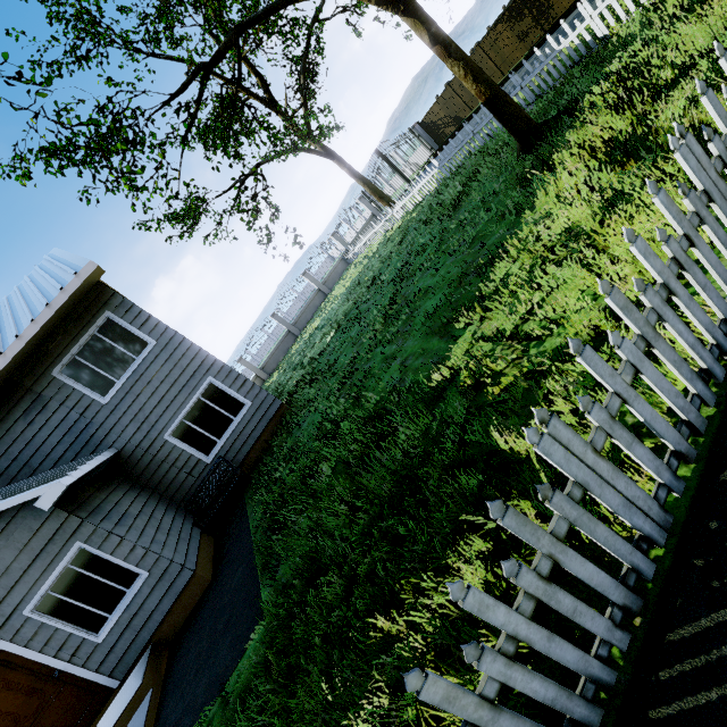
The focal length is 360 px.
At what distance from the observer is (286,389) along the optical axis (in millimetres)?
14219

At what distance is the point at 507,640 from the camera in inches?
62.4

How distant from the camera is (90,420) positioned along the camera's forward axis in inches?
362

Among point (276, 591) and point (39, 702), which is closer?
point (276, 591)

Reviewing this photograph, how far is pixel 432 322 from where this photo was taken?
6145 mm

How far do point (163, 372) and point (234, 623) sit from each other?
6.72 m

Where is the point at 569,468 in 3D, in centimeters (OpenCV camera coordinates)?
(98, 50, 174)

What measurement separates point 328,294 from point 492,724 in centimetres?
2255

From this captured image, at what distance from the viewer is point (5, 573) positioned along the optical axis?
6.21 meters

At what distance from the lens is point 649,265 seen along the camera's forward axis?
201cm

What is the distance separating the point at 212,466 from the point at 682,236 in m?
10.5

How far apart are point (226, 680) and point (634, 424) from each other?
17.2 ft

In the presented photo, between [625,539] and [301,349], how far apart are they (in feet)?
52.9

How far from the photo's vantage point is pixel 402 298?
8406 millimetres

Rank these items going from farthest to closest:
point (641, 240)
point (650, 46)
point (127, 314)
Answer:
point (127, 314), point (650, 46), point (641, 240)

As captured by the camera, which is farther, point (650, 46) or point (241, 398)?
point (241, 398)

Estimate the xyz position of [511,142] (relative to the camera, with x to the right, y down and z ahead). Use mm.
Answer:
(3731, -5561, 9148)

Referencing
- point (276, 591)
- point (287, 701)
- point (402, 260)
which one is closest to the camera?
point (287, 701)

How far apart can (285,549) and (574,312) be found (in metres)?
5.00

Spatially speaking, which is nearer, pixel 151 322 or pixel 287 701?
pixel 287 701

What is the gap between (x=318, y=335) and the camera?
1526cm

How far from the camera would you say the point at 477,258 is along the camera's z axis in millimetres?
6223

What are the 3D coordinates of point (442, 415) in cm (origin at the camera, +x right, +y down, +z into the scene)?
(93, 61, 429)
